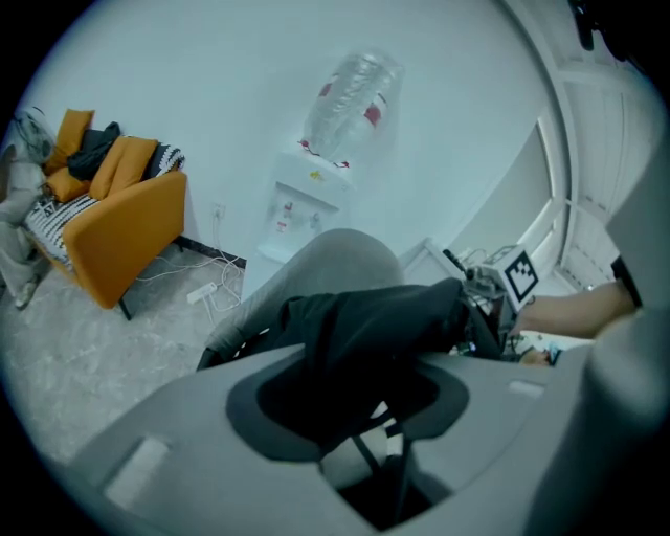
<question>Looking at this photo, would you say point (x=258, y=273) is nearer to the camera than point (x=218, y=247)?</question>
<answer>yes</answer>
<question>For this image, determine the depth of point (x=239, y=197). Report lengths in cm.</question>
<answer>72.2 cm or so.</answer>
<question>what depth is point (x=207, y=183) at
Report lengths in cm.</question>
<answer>That's 63.9 cm.</answer>
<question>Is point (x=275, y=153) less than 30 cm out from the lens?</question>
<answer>no</answer>
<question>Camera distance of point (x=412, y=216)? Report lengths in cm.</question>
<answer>Estimated at 93.5 cm.</answer>
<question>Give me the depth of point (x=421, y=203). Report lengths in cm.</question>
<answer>About 88.4 cm.</answer>
